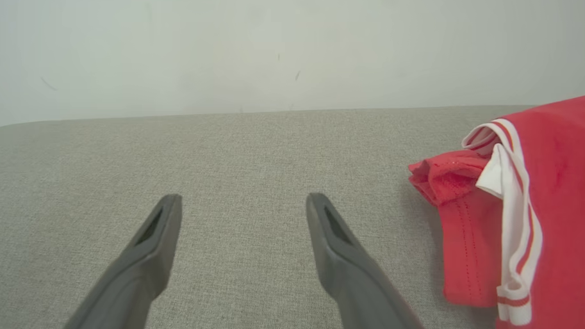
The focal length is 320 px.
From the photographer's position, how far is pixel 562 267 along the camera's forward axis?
0.591 feet

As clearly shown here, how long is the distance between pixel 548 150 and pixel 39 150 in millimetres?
543

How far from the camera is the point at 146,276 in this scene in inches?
2.97

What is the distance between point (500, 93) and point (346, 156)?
0.397 metres

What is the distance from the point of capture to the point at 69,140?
41.6 cm

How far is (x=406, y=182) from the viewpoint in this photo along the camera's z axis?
0.301 metres

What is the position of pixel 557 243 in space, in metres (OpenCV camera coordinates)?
(0.147, 0.044, 0.187)

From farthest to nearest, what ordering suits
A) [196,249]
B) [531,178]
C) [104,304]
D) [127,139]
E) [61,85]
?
[61,85] → [127,139] → [196,249] → [531,178] → [104,304]

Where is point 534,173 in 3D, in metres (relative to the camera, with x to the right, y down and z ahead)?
(0.140, 0.005, 0.198)

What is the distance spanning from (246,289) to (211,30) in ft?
1.578

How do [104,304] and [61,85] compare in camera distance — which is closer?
[104,304]

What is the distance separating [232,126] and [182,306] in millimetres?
253

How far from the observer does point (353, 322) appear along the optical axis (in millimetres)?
70

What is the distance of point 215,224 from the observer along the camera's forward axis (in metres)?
0.264

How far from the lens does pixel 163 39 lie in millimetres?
565

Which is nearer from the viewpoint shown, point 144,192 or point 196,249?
point 196,249

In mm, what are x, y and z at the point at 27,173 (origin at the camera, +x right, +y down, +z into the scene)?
(-325, 11, 346)

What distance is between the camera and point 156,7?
535mm

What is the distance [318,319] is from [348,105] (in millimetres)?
467

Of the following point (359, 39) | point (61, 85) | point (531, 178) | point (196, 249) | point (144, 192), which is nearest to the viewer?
point (531, 178)

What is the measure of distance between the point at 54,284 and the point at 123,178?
0.127 meters

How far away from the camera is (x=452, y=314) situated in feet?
0.675

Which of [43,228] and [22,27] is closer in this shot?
[43,228]
